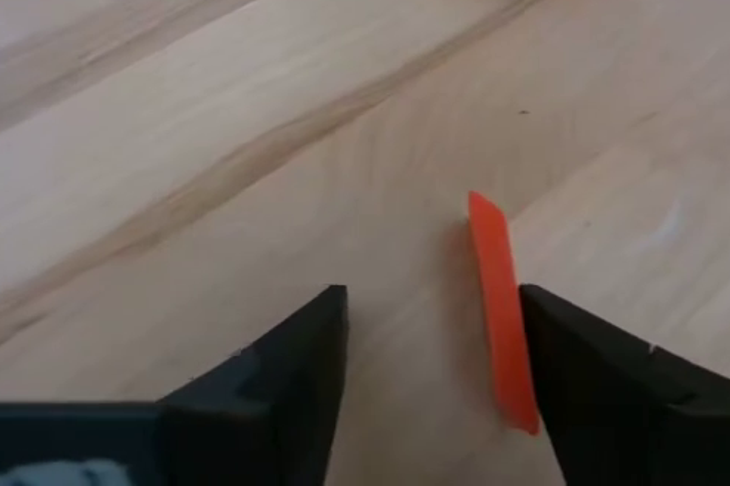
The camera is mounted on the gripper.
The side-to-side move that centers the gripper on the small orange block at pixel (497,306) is 1.3 centimetres right.
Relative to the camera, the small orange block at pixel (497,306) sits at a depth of 10.1 centimetres.
